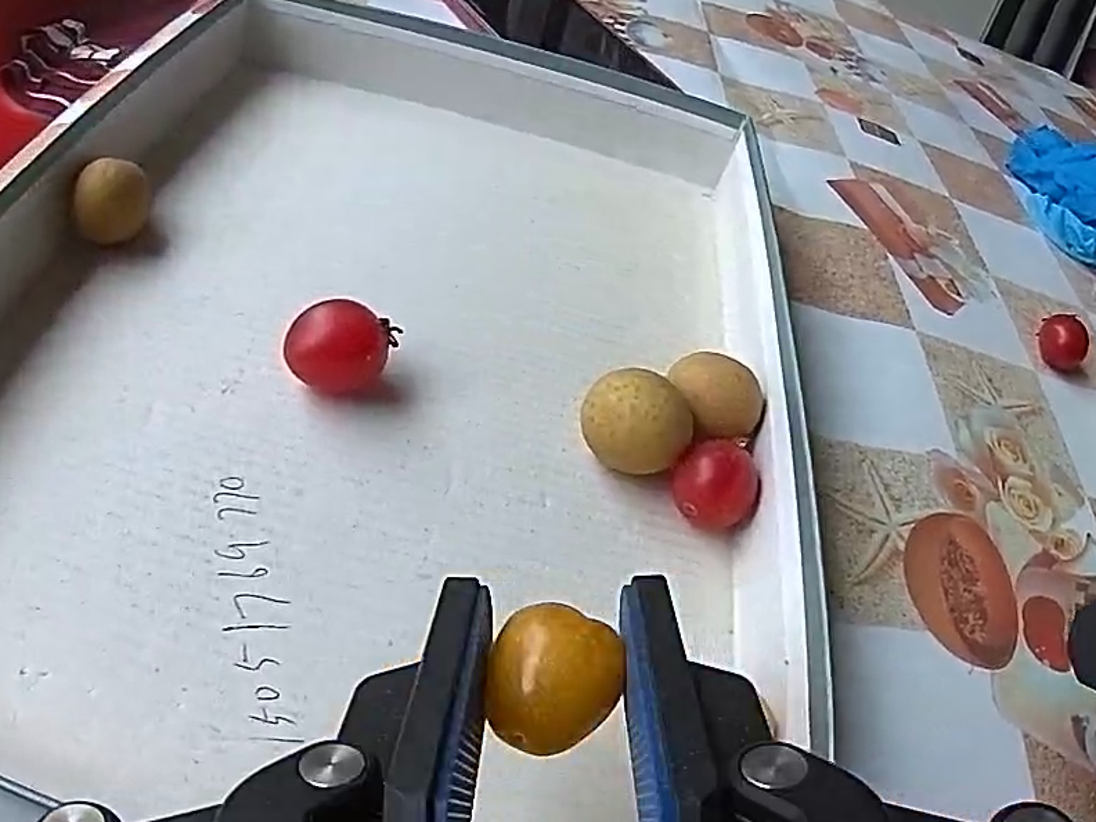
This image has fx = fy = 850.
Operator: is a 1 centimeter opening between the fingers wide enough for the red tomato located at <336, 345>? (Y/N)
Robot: N.
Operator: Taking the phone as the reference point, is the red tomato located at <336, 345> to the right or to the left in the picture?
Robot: left
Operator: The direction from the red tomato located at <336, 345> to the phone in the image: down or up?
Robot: up
